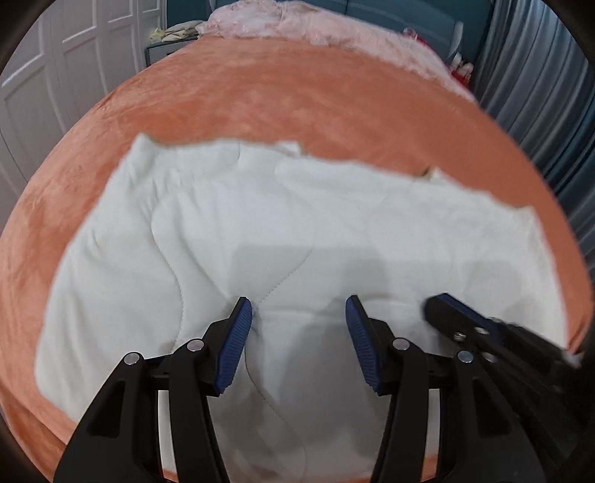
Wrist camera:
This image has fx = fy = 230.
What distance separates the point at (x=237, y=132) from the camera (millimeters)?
279
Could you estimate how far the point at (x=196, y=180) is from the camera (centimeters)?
14.8
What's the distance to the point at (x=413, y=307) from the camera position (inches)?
5.0
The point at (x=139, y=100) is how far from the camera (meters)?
0.320
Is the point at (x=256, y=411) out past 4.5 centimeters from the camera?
Yes
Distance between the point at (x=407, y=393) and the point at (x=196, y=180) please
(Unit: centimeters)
16.8
